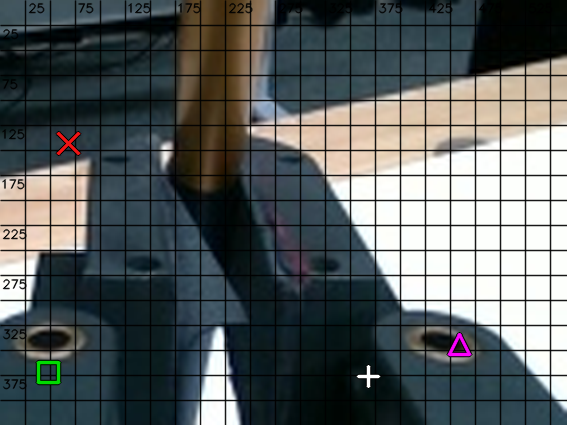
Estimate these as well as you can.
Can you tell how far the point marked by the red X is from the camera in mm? Approximately 1782mm
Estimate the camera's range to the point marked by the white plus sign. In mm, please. Approximately 75mm
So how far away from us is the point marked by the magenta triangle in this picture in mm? Approximately 75mm
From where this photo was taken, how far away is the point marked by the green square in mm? Approximately 65mm
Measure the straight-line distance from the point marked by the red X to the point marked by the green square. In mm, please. Approximately 1780mm
